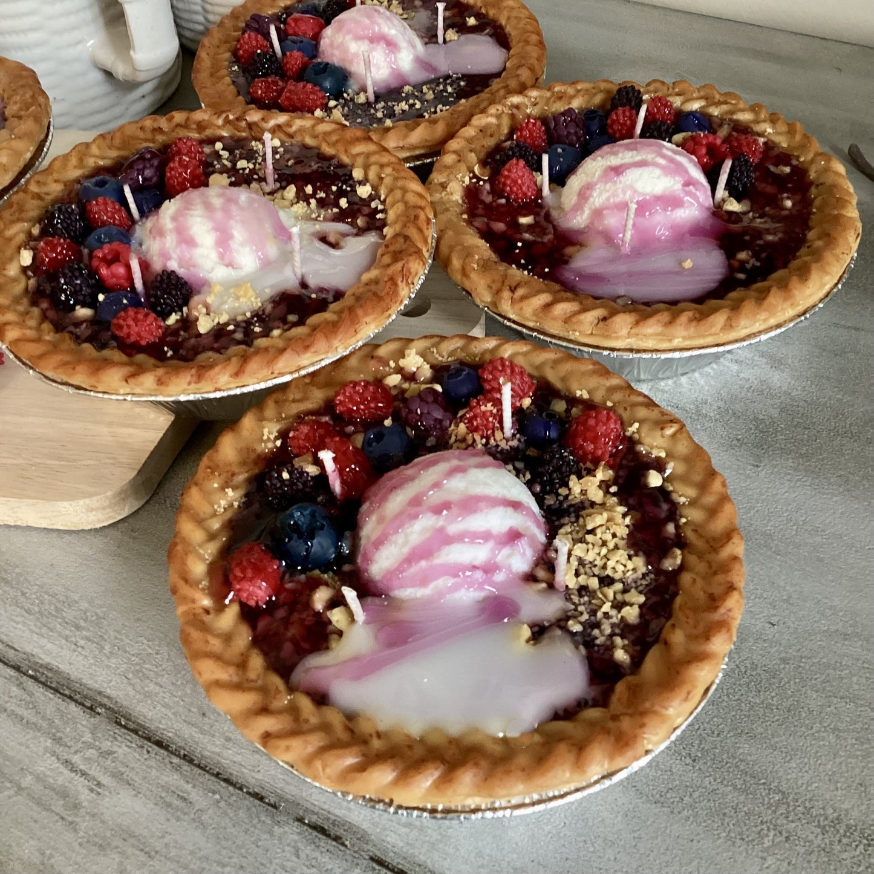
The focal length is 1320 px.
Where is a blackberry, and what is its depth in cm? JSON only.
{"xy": [292, 487], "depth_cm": 50.2}
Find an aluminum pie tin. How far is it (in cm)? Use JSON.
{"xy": [524, 799], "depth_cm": 42.6}
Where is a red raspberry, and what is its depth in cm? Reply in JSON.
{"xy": [351, 467], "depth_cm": 50.6}
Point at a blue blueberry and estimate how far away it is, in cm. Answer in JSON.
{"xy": [306, 536], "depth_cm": 48.2}
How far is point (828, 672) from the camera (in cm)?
52.0
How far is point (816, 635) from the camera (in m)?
0.53
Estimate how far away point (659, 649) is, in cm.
45.7
